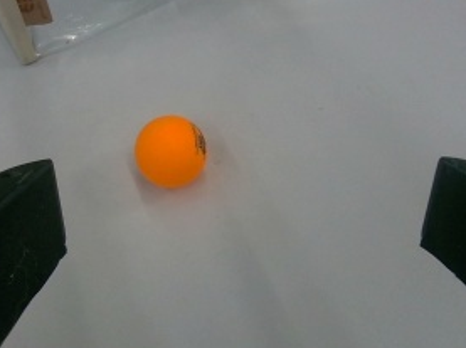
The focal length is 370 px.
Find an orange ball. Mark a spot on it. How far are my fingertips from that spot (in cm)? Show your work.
Where the fingertips would meet: at (245, 199), depth ≈ 11.2 cm
Orange ball: at (170, 147), depth ≈ 19.1 cm
Forward = object depth − fingertip depth = 19.1 − 11.2 = 7.9 cm
Right of the fingertips ≈ -3.3 cm
Down from the fingertips ≈ -2.3 cm
Straight-line distance = √(forward² + right² + down²) = √(7.9² + (-3.3)² + (-2.3)²) = 8.9 cm
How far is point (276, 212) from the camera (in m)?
0.21
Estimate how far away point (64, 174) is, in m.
0.22
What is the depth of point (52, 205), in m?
0.08
